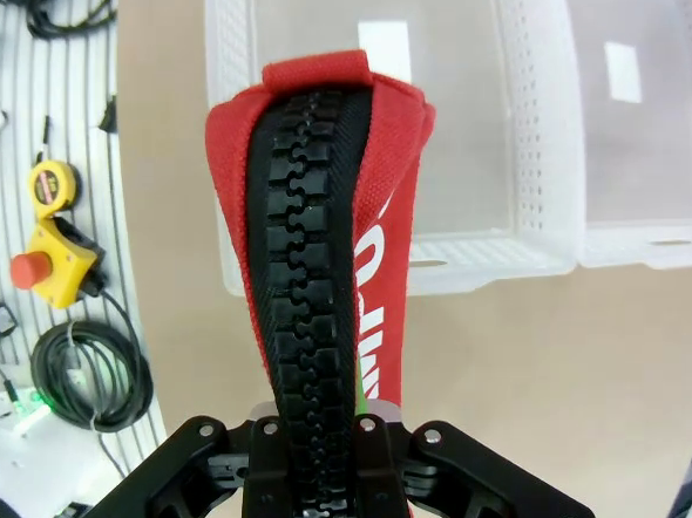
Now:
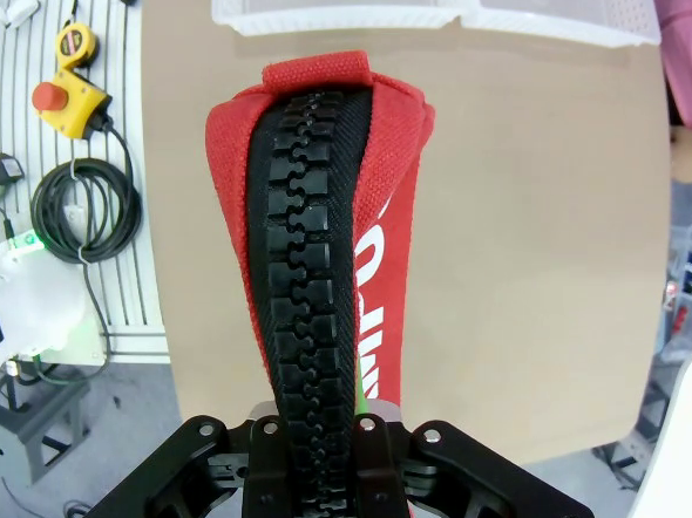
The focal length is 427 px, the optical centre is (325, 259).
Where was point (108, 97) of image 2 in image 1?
[99, 255]
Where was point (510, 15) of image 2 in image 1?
[611, 254]
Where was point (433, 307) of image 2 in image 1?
hidden
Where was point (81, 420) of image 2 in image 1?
hidden
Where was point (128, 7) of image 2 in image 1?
[110, 136]
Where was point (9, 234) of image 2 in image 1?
[12, 396]
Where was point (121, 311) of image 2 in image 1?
hidden
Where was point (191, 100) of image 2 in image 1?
[202, 328]
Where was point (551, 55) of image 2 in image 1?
hidden
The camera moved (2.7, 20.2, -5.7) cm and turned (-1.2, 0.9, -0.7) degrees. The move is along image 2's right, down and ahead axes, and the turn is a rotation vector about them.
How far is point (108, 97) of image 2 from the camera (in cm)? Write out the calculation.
Same point in image 1: (99, 255)
Lens distortion: too large to triangulate
Estimated depth ≈ 49.7 cm
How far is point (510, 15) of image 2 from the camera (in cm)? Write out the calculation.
Same point in image 1: (611, 254)
Lens distortion: too large to triangulate
Estimated depth ≈ 29.7 cm
